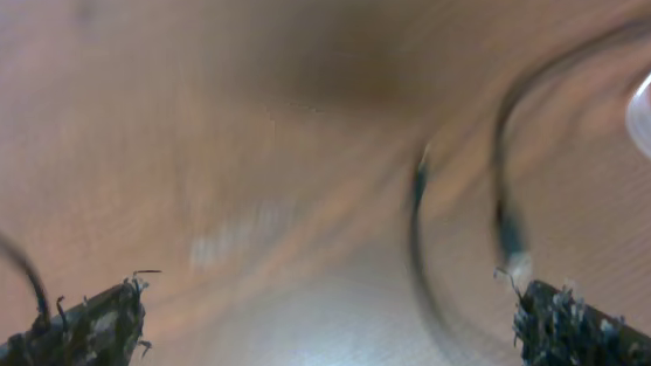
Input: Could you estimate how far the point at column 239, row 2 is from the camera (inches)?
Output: 11.0 in.
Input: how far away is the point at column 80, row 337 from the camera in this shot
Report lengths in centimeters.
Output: 6.7 cm.
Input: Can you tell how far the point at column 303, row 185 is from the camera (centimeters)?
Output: 26.1 cm.
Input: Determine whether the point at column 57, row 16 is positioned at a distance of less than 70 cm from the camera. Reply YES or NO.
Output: YES.
